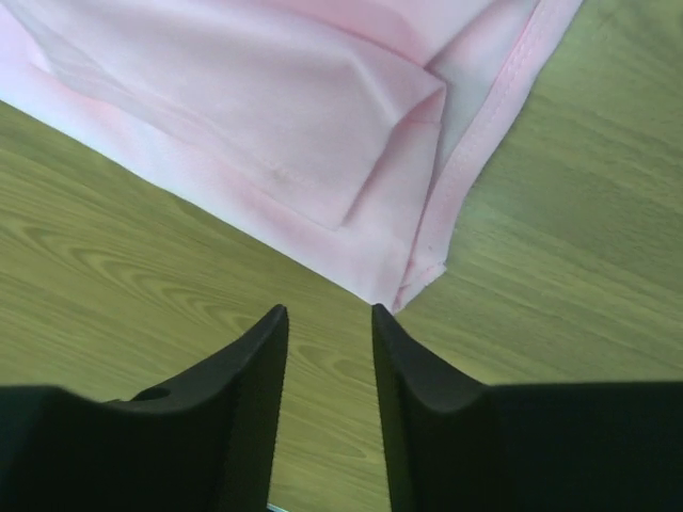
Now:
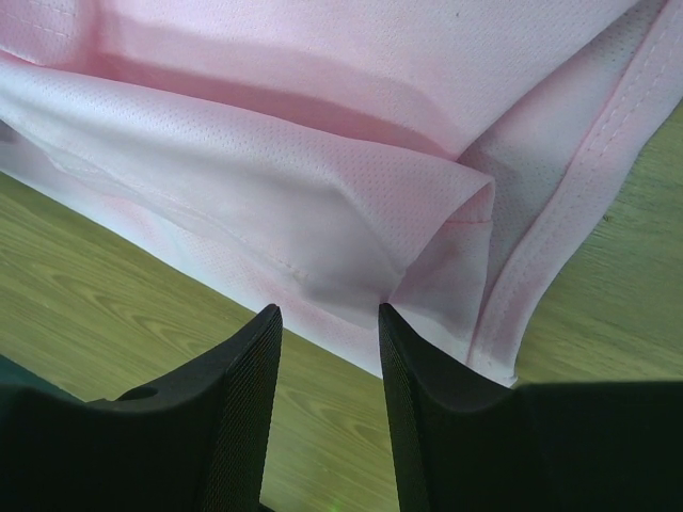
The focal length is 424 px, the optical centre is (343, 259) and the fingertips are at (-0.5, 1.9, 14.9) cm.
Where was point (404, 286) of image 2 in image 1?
[372, 179]
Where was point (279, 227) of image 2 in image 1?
[272, 123]
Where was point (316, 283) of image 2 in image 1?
[293, 181]
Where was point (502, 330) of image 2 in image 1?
[440, 217]
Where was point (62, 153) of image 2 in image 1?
[58, 40]
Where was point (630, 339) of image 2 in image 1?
[524, 228]
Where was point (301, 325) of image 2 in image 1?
[267, 234]
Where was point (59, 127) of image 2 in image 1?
[64, 6]
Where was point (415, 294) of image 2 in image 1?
[378, 189]
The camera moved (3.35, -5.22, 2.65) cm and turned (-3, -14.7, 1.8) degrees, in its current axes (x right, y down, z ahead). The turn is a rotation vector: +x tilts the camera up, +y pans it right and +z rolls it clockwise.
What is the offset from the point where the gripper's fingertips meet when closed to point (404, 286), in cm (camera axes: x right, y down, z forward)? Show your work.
Same point in image 1: (372, 179)
Lens distortion: small
Without the rotation = (372, 179) rotated by (3, 14.7, -1.8) degrees = (484, 148)
Parallax in y = 148 - 286 = -138 px
Pixels from centre = 148 - 259 = -111 px
Depth = (focal length · move down - pixels from centre · move ahead) / parallax = (424 · (-5.22) - (-111) · 2.65) / (-138) = (-2213.28 - (-294.15)) / (-138) = -1919.13 / (-138) = 13.9 cm
Right of the camera = (x - centre x) · depth / focal length = (404 - 343) · 13.9 / 424 = 2.0 cm
Down from the camera = (y - centre y) · depth / focal length = (286 - 259) · 13.9 / 424 = 0.9 cm
From the fingertips = (right, down, depth) - fingertips = (2.0, 0.9, 13.9) - (-0.5, 1.9, 14.9) = (2.5, -1.0, -1.0) cm
Between the fingers? maybe
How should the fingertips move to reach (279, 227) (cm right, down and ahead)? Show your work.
Same point in image 1: (272, 123)
Lens distortion: small
Without the rotation = (272, 123) rotated by (3, 14.7, -1.8) degrees = (377, 100)
Parallax in y = 100 - 227 = -127 px
Pixels from centre = 100 - 259 = -159 px
Depth = (focal length · move down - pixels from centre · move ahead) / parallax = (424 · (-5.22) - (-159) · 2.65) / (-127) = (-2213.28 - (-421.35)) / (-127) = -1791.93 / (-127) = 14.1 cm
Right of the camera = (x - centre x) · depth / focal length = (279 - 343) · 14.1 / 424 = -2.1 cm
Down from the camera = (y - centre y) · depth / focal length = (227 - 259) · 14.1 / 424 = -1.1 cm
From the fingertips = (right, down, depth) - fingertips = (-2.1, -1.1, 14.1) - (-0.5, 1.9, 14.9) = (-1.6, -3.0, -0.8) cm
Between the fingers? no
